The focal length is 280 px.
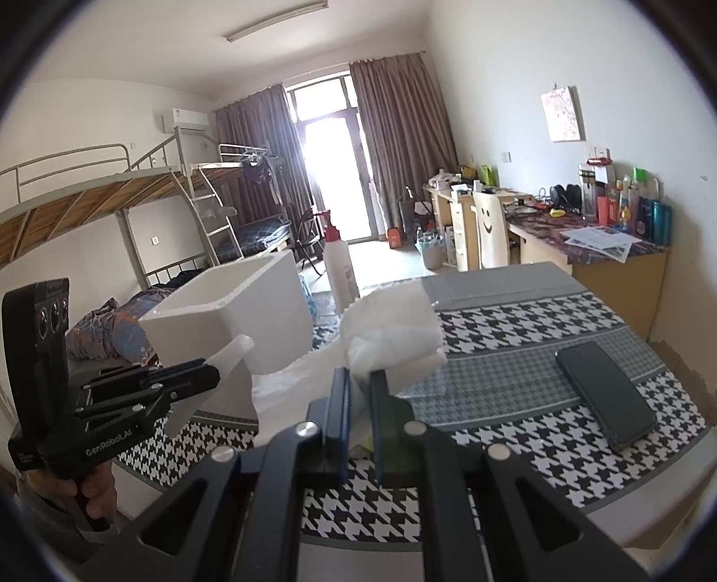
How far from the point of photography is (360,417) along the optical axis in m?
0.114

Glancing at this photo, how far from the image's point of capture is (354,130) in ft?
11.017

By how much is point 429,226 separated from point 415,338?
3186 millimetres

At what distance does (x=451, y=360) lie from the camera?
0.344 metres

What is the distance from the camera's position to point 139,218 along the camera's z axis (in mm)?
2065

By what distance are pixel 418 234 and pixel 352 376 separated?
2995 millimetres

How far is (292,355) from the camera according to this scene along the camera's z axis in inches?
14.08

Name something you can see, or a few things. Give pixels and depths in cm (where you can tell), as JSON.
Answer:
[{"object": "strip", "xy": [233, 347], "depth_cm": 17.9}, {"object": "dark phone", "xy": [605, 394]}]

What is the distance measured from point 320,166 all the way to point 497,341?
395.3cm

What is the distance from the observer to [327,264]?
17.55 inches

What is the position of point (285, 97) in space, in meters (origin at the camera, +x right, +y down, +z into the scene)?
(-1.060, -2.984, 3.022)

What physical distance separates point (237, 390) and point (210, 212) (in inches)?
85.58

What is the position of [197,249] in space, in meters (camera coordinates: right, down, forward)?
(-2.077, -0.717, 3.050)

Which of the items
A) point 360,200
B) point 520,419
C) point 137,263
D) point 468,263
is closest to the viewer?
point 520,419

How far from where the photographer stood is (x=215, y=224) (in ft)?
6.618

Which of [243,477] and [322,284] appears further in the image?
[322,284]

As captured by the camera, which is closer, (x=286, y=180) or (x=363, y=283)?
(x=363, y=283)

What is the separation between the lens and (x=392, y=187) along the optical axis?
3.534 metres
